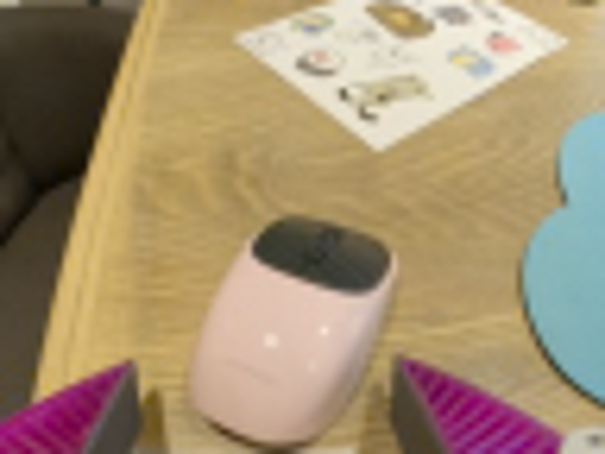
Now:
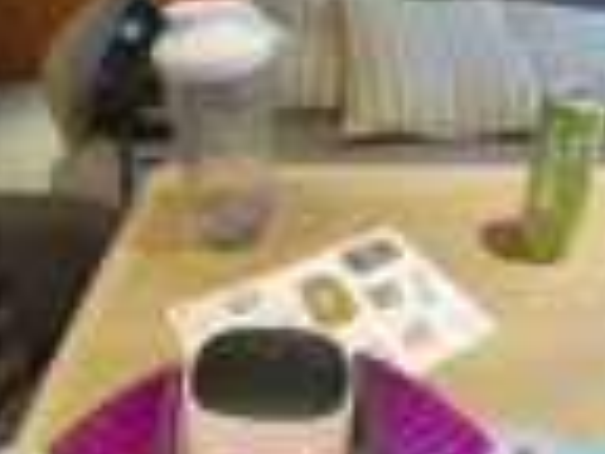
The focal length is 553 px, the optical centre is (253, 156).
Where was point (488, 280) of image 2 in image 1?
[540, 10]
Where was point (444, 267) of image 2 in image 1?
out of view
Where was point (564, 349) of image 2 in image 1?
out of view
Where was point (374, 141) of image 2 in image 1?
out of view
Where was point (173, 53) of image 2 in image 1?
out of view
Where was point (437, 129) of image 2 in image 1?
out of view
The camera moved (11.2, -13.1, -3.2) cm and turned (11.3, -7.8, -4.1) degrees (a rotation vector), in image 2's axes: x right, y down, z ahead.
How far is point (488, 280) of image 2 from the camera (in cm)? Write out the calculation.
Same point in image 1: (540, 10)
Lens distortion: too large to triangulate
Depth by eye ~ 42.8 cm
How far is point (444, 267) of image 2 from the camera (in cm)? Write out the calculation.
Same point in image 1: out of view, so can't triangulate
Depth by eye ~ 44.8 cm
